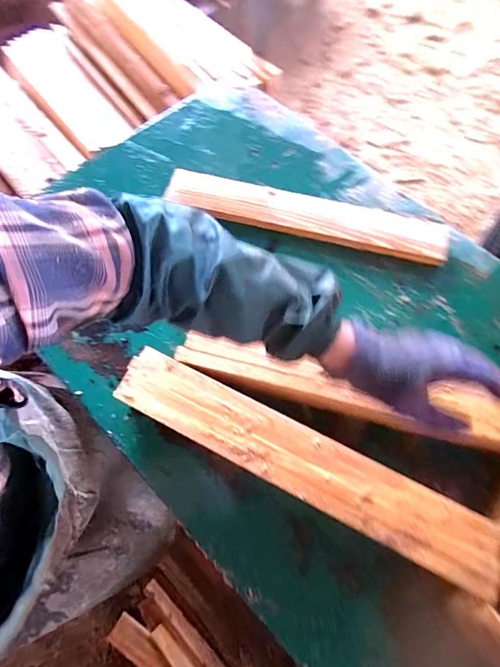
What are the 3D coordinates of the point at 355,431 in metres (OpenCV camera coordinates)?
(0.171, 0.159, 0.595)

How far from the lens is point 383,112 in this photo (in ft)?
6.356

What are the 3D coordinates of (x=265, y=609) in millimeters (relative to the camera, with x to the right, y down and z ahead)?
(20, 346, 464)

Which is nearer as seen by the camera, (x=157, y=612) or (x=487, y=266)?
(x=487, y=266)

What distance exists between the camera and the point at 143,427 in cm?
53.4

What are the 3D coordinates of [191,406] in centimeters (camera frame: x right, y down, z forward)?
(-7.4, 9.3, 47.2)

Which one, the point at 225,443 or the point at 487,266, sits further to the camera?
the point at 487,266

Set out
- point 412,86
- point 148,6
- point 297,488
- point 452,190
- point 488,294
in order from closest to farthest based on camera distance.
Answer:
point 297,488, point 488,294, point 148,6, point 452,190, point 412,86

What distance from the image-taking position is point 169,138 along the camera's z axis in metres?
0.750

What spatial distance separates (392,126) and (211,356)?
6.338ft

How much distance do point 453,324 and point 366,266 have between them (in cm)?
17.0

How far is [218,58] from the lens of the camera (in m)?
1.178

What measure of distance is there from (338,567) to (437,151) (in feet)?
6.603

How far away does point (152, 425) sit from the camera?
534 mm

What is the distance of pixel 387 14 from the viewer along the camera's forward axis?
2166mm

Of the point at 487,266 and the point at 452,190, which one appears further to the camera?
the point at 452,190

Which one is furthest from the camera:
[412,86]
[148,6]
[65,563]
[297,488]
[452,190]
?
[412,86]

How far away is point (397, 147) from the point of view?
183.4 centimetres

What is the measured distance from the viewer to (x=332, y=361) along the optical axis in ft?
1.164

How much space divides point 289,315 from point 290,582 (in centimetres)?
36.3

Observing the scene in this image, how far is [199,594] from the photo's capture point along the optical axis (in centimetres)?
109.0

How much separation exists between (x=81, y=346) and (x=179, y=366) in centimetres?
18.9

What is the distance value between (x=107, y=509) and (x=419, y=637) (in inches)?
19.83
